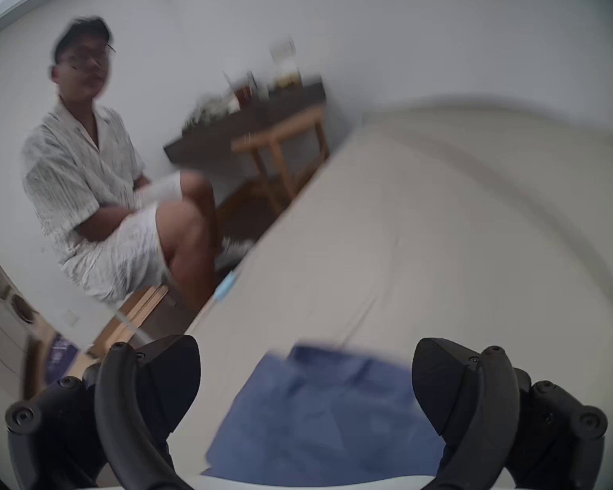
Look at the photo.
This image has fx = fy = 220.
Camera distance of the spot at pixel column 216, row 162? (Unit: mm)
1611 mm or so.

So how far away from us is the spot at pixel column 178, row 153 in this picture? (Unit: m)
I'd say 1.216 m.

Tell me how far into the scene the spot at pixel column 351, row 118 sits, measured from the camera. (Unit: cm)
Around 118.0 cm.

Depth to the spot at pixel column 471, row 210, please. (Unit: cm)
Estimated at 35.0 cm.

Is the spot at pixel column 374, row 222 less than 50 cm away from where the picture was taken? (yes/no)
Yes.

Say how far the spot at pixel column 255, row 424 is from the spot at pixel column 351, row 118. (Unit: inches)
About 55.5 in.

